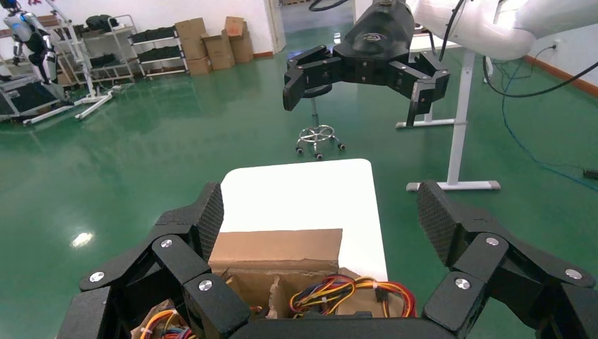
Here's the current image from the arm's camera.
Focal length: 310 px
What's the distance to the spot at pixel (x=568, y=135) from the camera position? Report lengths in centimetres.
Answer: 226.7 centimetres
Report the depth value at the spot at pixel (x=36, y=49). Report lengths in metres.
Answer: 4.168 metres
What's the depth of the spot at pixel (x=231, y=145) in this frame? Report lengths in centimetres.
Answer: 315.4 centimetres
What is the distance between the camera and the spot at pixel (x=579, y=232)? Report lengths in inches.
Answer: 60.7 inches
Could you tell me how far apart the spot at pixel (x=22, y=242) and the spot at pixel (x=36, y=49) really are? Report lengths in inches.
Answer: 131.4 inches
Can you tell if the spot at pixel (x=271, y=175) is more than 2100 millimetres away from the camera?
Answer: no
